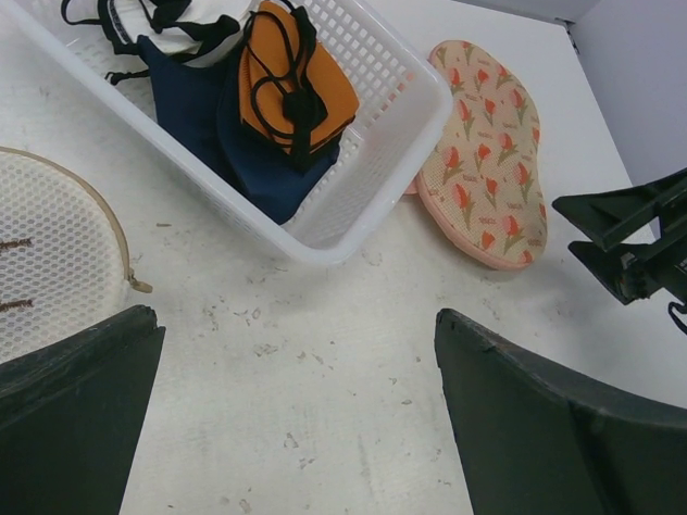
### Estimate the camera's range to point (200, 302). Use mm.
395

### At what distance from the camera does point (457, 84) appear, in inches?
22.7

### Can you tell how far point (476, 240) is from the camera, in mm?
504

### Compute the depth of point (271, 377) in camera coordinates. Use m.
0.400

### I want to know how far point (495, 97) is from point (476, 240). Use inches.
8.8

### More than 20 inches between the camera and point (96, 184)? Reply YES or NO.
NO.

